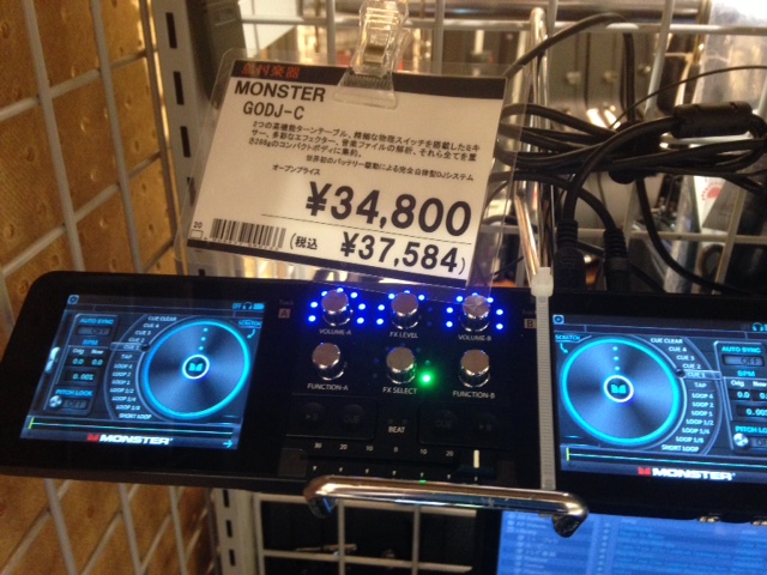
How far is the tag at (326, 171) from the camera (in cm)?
25.9
